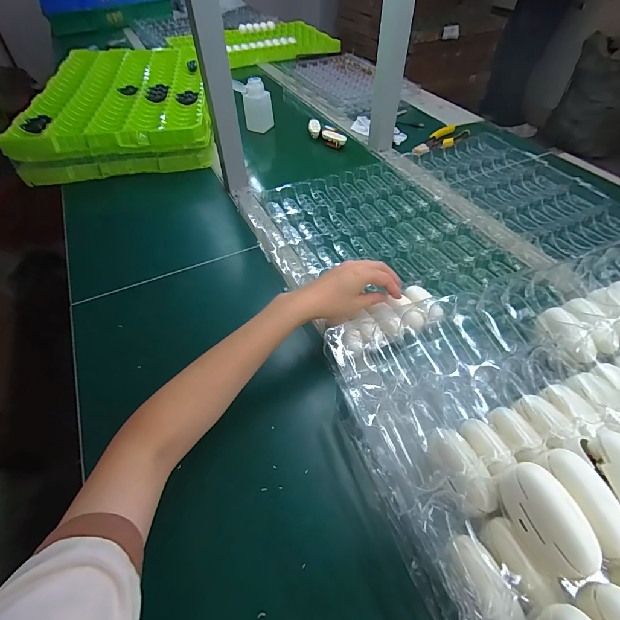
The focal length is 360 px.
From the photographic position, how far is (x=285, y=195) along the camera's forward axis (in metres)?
0.673

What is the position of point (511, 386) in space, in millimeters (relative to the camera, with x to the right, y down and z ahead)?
(210, 80, 373)

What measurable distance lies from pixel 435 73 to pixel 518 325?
233.1 centimetres

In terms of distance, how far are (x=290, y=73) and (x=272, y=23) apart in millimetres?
648

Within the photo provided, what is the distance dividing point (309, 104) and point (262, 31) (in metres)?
0.774

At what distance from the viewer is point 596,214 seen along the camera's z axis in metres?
0.614

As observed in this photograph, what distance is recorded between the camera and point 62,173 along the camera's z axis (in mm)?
739

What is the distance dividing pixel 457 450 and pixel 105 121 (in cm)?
92.1

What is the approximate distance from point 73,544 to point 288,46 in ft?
5.193

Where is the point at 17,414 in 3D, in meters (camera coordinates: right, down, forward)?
(-0.731, 0.261, 0.876)

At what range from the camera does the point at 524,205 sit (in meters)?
0.636

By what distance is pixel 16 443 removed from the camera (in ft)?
2.874

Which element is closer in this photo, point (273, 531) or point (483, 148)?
point (273, 531)

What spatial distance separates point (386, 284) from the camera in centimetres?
42.1

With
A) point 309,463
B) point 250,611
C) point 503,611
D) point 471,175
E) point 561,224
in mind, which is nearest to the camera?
point 503,611

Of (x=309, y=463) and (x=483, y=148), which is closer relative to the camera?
(x=309, y=463)

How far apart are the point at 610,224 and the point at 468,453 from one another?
0.549 meters

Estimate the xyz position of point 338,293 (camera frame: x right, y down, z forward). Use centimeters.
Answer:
(3.1, -1.8, 39.1)

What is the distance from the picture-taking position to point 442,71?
7.141 ft

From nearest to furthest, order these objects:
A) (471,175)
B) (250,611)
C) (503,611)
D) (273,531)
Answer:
(503,611)
(250,611)
(273,531)
(471,175)

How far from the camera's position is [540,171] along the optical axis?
2.283 feet

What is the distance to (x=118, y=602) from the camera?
197mm
